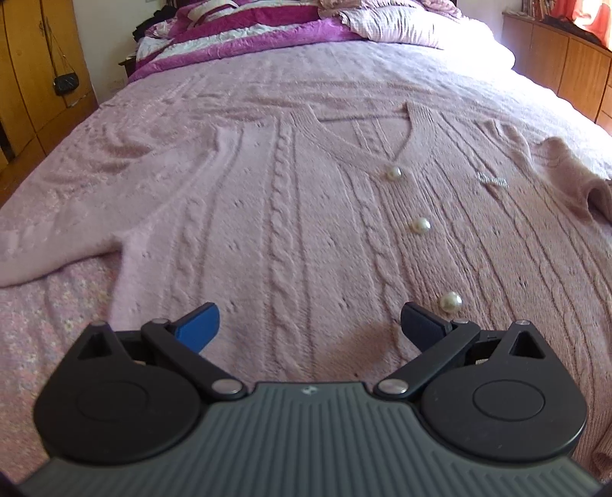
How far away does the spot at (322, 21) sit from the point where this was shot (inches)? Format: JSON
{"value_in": 35.5}
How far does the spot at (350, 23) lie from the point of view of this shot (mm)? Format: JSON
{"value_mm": 892}
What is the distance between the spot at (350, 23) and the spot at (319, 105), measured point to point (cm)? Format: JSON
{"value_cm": 82.7}
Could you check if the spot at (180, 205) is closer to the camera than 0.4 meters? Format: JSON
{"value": true}
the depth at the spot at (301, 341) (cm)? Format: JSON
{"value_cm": 14.9}
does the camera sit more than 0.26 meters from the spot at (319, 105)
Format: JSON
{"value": true}
